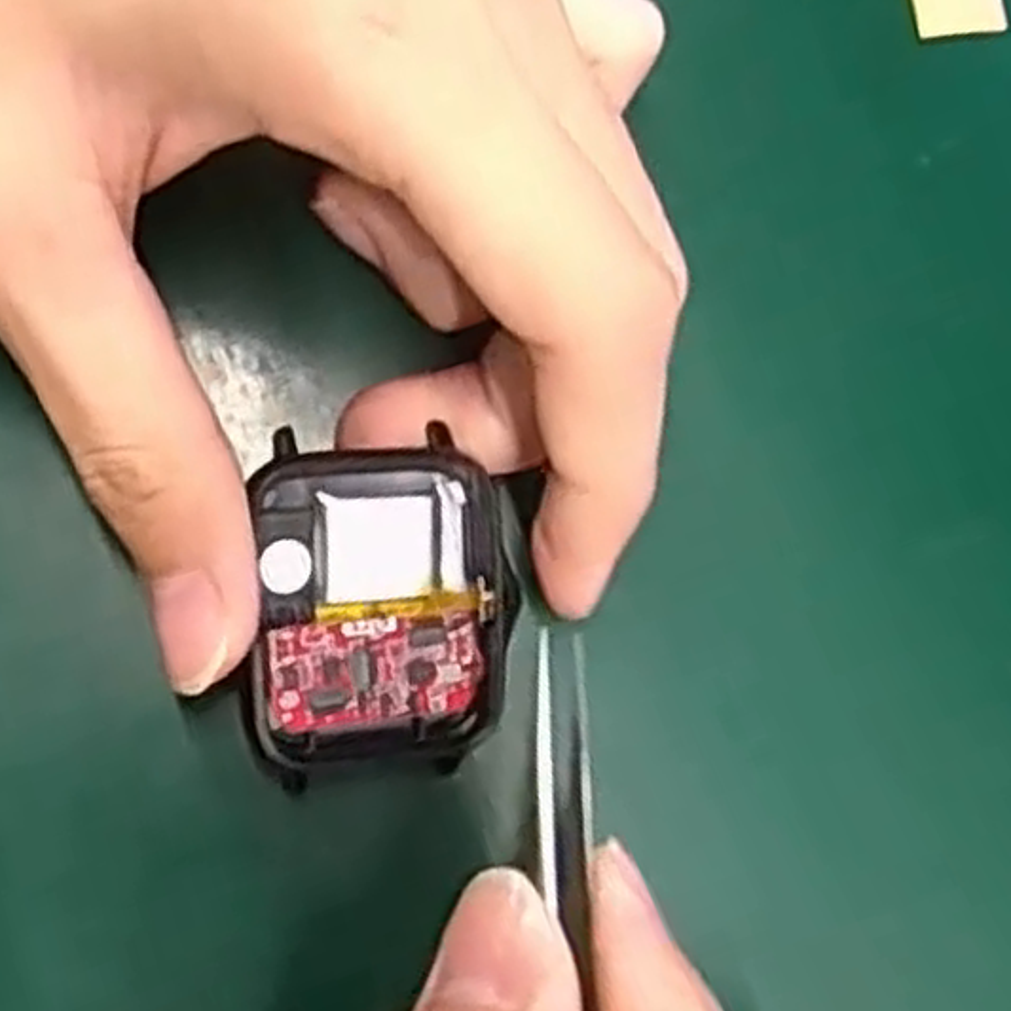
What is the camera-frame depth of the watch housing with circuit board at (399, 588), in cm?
19.0
